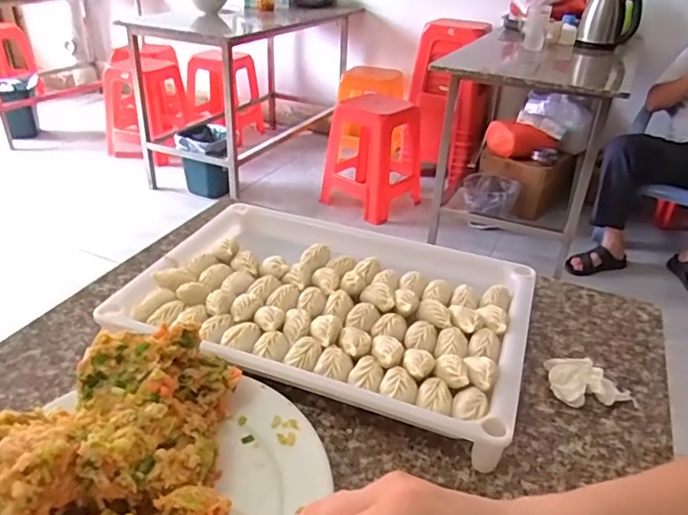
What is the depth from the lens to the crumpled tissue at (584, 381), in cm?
49.7
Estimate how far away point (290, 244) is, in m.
0.545
